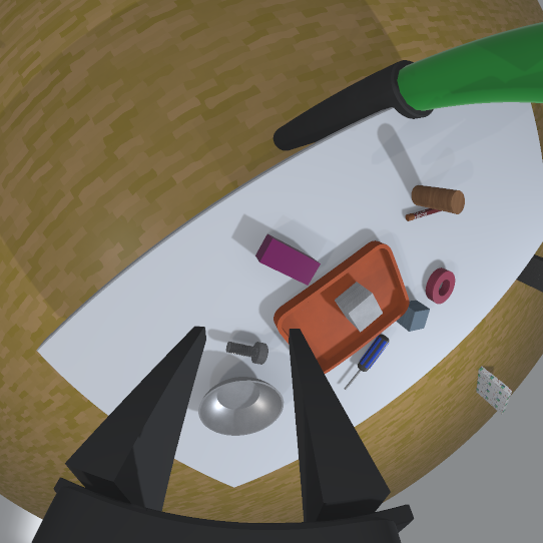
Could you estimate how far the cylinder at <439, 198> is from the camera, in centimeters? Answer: 29.3 cm.
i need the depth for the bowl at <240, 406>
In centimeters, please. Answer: 39.5 cm.
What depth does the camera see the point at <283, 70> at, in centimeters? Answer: 76.9 cm.
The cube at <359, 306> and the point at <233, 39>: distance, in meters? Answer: 0.974 m.
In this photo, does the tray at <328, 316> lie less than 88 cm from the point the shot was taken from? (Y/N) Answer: Y.
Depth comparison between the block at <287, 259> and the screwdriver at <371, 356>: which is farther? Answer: The screwdriver.
